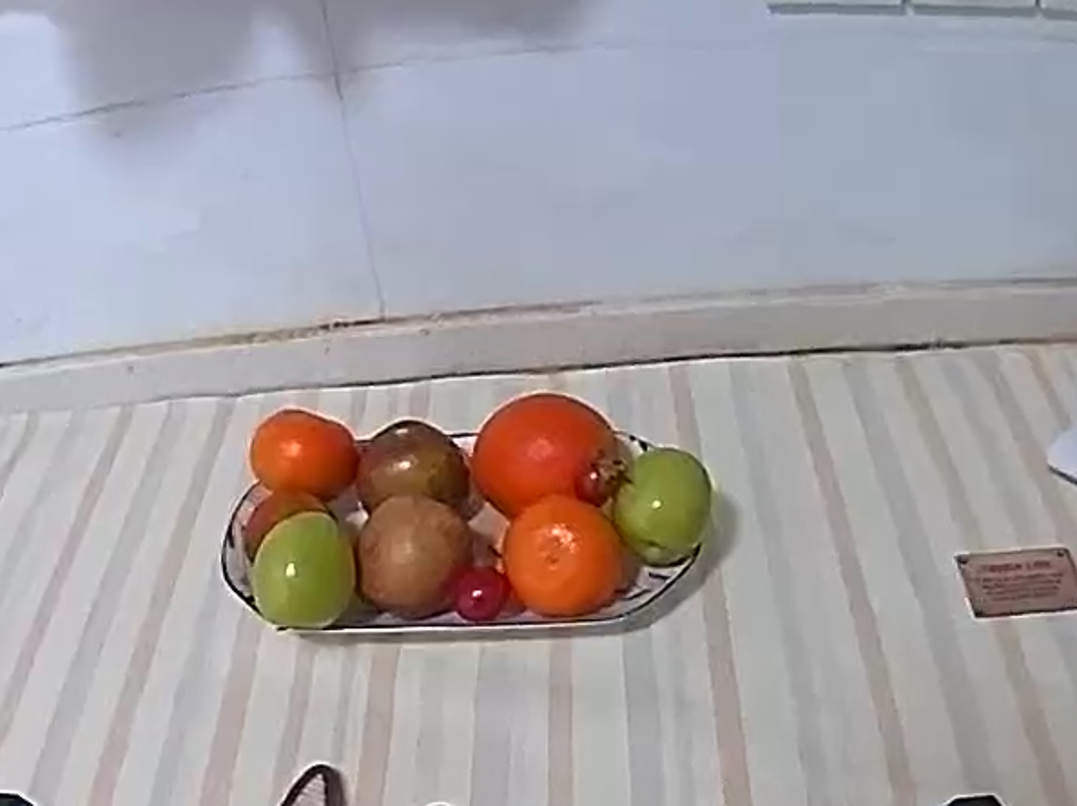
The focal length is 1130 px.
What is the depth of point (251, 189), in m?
0.72
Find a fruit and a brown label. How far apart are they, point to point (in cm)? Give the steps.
Fruit: pixel (535, 446), depth ≈ 61.7 cm
Brown label: pixel (1018, 576), depth ≈ 59.8 cm
Difference across the image ≈ 29.1 cm
Depth difference = 61.7 - 59.8 = 1.9 cm
Total distance = √(difference across the image² + depth difference²) = √(29.1² + 1.9²) = 29.2 cm
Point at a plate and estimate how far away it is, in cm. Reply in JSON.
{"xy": [655, 584], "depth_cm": 61.1}
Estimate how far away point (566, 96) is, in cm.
66.9
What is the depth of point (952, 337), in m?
0.76
